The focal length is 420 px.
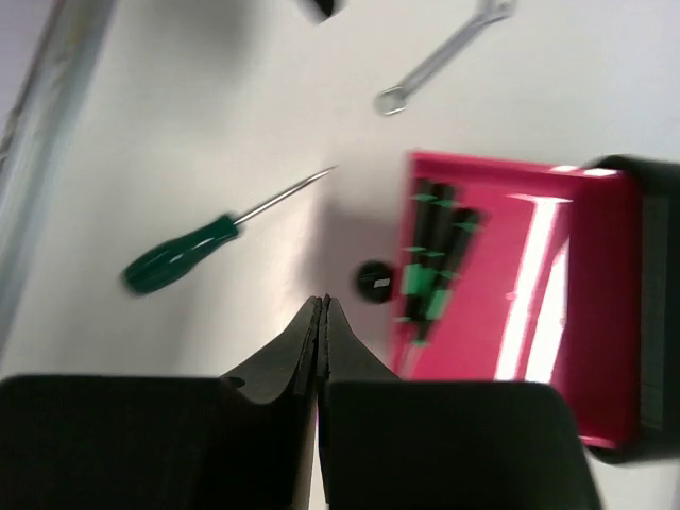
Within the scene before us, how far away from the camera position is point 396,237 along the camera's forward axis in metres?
0.398

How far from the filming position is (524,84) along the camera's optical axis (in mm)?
438

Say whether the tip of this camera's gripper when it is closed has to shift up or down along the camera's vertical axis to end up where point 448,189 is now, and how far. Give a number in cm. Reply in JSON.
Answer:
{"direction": "up", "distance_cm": 6.4}

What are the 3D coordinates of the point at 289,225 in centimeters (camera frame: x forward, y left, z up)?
(37.2, 4.5, 3.2)

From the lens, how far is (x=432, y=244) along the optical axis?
0.279 m

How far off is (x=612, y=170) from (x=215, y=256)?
0.982 ft

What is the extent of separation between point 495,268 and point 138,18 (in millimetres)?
352

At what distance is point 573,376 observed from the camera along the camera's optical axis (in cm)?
27.9

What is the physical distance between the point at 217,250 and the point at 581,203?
0.281 meters

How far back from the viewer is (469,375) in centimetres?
28.7

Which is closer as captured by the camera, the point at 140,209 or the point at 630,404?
the point at 630,404

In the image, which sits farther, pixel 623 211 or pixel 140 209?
pixel 140 209

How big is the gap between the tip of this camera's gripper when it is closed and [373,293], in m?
0.123

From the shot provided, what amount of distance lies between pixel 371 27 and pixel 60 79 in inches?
10.81

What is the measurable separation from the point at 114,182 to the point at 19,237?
81mm

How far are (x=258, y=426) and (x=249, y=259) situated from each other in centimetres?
32.5

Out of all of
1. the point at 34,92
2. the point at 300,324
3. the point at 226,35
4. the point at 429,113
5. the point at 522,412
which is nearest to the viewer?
the point at 522,412

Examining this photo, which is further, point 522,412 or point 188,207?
point 188,207

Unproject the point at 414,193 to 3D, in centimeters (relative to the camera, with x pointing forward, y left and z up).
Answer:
(27.8, -5.0, 4.5)

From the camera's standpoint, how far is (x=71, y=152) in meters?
0.331

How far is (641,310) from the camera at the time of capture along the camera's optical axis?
241 millimetres

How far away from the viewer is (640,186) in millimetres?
249

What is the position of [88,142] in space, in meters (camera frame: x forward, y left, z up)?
(0.334, 0.204, 0.096)

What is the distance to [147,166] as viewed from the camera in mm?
344

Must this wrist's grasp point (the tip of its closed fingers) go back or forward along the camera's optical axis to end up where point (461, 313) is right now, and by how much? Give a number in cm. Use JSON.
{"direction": "forward", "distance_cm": 13.9}

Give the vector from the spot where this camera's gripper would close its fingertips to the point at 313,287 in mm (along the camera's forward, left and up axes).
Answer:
(227, 17, -7)

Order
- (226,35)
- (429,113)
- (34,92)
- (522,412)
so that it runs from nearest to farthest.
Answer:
(522,412)
(34,92)
(226,35)
(429,113)
